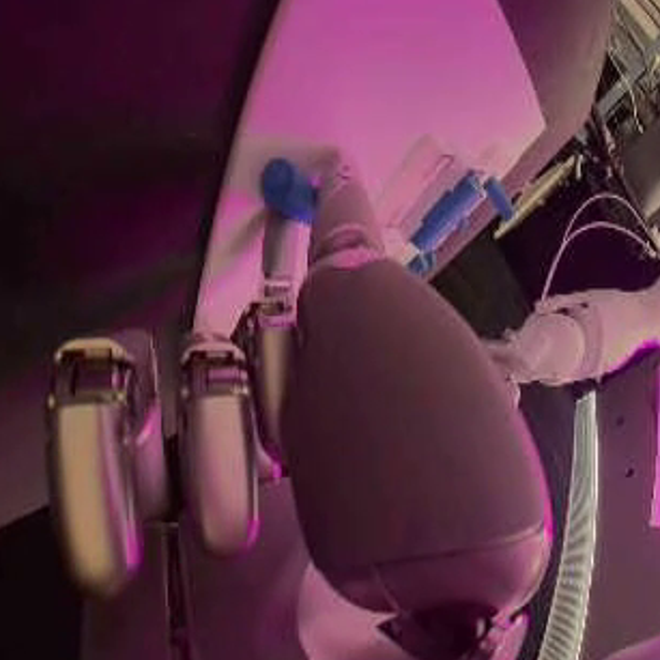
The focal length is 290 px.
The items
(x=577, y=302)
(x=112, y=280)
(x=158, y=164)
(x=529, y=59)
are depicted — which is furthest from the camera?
(x=577, y=302)

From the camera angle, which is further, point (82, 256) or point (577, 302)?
point (577, 302)

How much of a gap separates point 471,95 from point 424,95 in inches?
1.79

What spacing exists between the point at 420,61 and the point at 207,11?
8.2 centimetres

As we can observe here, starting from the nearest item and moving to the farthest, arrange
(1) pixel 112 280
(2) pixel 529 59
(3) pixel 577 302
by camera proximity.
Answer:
(1) pixel 112 280 < (2) pixel 529 59 < (3) pixel 577 302

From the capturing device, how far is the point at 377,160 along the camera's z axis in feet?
0.43

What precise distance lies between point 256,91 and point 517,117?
0.771ft

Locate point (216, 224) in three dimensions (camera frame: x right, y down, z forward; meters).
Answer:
(-0.042, -0.031, 0.099)

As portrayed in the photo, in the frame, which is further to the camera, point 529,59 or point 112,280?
point 529,59

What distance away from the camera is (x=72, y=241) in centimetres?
6.4

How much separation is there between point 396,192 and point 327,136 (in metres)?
0.08

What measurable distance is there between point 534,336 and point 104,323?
0.47 metres

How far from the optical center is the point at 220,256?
0.12 m

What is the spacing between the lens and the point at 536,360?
35.4cm

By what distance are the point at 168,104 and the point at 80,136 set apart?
0.075 feet

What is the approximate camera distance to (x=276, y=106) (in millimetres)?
74

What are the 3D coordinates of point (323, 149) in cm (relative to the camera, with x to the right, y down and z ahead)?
(-0.2, -5.6, 10.3)

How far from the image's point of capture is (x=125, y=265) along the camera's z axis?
8.7cm

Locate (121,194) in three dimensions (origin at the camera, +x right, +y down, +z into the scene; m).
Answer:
(-0.060, -0.030, 0.066)

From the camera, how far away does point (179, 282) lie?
11.5 centimetres

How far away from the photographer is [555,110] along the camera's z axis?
0.24 m

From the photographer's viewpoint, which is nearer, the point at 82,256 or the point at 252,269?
the point at 82,256

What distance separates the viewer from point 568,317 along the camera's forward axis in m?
0.34
